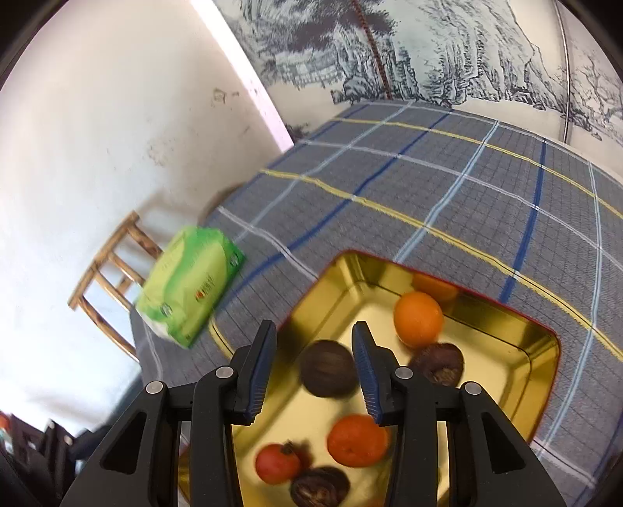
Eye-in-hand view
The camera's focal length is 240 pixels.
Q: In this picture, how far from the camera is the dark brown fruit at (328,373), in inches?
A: Looks like 5.8 inches.
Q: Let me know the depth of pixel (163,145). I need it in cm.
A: Pixel (163,145) sits about 66.4 centimeters away.
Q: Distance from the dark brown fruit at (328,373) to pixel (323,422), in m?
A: Somewhere around 0.047 meters.
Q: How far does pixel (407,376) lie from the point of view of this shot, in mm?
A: About 71 millimeters from the camera.
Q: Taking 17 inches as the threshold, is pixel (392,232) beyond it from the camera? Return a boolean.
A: false
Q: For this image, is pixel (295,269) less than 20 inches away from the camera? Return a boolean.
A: true
